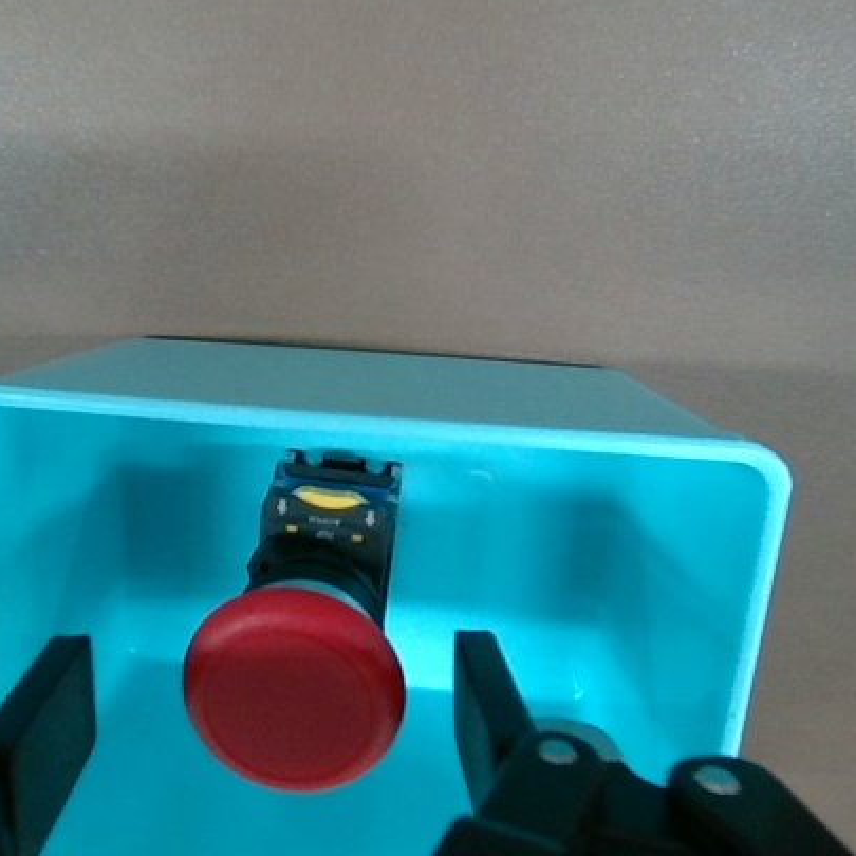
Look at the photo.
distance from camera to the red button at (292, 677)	132 mm.
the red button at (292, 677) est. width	36 mm.
